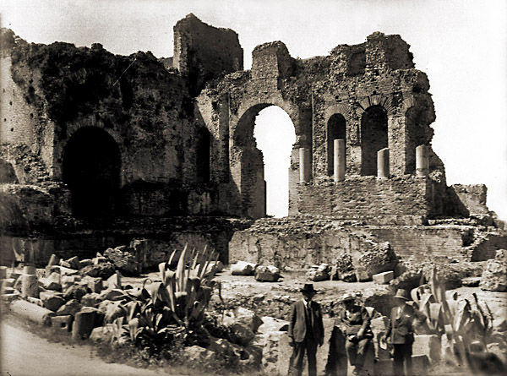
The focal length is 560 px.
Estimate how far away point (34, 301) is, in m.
11.109
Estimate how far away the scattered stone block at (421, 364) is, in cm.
883.6
